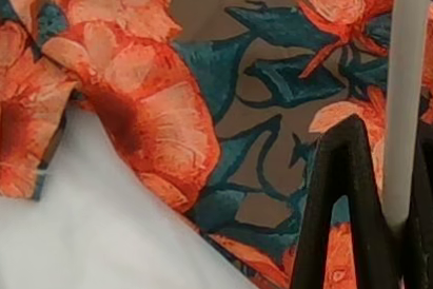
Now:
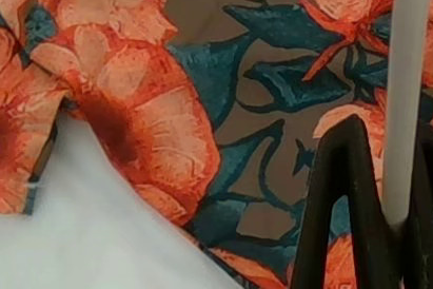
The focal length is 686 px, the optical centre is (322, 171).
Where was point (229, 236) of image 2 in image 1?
[228, 224]
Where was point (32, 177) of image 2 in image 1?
[41, 164]
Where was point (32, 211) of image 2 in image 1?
[39, 197]
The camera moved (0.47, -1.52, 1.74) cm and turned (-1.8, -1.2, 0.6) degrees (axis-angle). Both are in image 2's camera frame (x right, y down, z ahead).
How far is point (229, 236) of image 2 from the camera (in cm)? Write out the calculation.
Same point in image 1: (228, 224)
Lens distortion: small
With the camera's turn undone = (228, 224) rotated by (1.8, 1.2, -0.6) degrees = (243, 203)
Disparity in y = 203 - 236 = -33 px
Pixels from centre = 203 - 171 = 32 px
Depth = (focal length * move down - pixels from centre * move ahead) / disparity = (686 * (-1.52) - 32 * 1.74) / (-33) = (-1042.72 - 55.68) / (-33) = -1098.4 / (-33) = 33.3 cm
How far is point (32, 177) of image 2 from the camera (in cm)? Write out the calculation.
Same point in image 1: (41, 164)
Lens distortion: small
With the camera's turn undone = (41, 164) rotated by (1.8, 1.2, -0.6) degrees = (57, 145)
Disparity in y = 145 - 177 = -32 px
Pixels from centre = 145 - 171 = -26 px
Depth = (focal length * move down - pixels from centre * move ahead) / disparity = (686 * (-1.52) - (-26) * 1.74) / (-32) = (-1042.72 - (-45.24)) / (-32) = -997.48 / (-32) = 31.2 cm
